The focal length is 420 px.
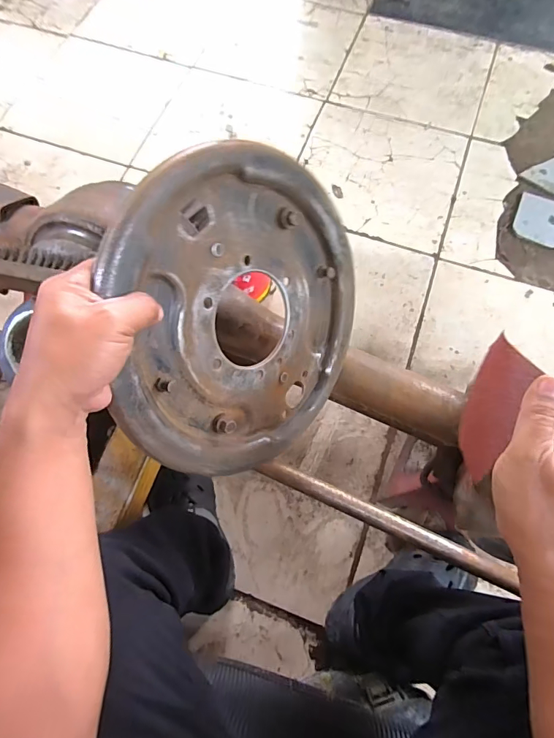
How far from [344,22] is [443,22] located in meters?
0.278

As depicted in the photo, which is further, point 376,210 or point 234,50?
point 234,50

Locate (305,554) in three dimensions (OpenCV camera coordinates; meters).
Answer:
(0.051, 0.327, 0.738)

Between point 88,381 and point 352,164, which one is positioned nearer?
point 88,381

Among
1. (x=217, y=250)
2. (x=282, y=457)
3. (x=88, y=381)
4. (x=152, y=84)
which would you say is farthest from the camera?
(x=152, y=84)

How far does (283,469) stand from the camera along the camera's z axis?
0.463 metres

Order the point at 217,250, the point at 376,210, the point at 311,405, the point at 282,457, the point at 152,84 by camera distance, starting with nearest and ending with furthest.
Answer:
the point at 217,250 < the point at 311,405 < the point at 282,457 < the point at 376,210 < the point at 152,84

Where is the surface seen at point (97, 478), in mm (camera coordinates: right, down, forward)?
(-271, 165, 632)

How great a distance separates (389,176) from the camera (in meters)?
1.029

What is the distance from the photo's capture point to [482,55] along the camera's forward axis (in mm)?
1139

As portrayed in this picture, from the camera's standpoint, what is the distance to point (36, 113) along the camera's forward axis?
3.614 feet

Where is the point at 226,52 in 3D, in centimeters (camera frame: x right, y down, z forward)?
(-14.0, -87.3, 115.6)

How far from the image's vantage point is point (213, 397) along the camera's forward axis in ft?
1.290

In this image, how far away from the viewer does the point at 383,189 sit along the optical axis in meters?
1.015

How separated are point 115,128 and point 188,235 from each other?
1003mm

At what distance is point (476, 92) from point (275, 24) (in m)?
0.598

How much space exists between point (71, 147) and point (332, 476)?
1.046 m

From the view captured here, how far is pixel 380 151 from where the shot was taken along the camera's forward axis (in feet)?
3.466

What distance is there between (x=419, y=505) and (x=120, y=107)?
122.3cm

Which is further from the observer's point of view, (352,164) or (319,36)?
(319,36)

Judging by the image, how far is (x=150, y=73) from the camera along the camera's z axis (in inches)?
44.89

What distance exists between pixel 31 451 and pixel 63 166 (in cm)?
106.6

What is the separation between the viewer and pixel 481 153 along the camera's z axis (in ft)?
3.389
